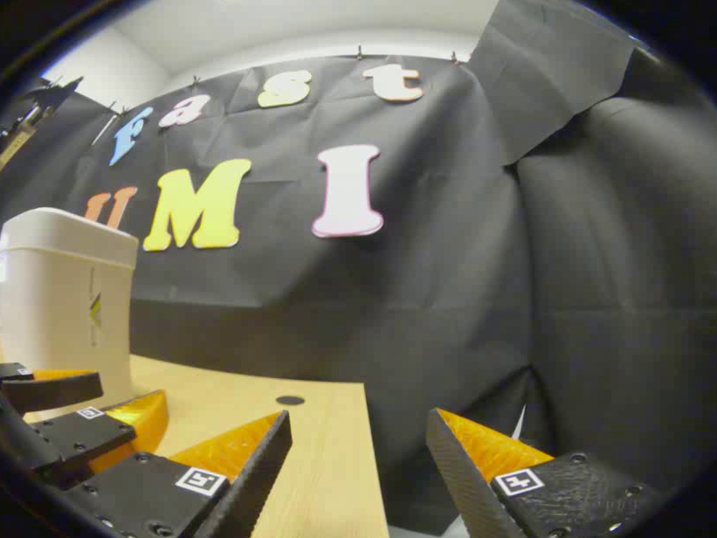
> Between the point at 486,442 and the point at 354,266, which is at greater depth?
The point at 354,266.
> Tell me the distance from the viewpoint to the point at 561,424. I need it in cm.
37.0 centimetres.
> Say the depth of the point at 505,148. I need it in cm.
61.6 centimetres.
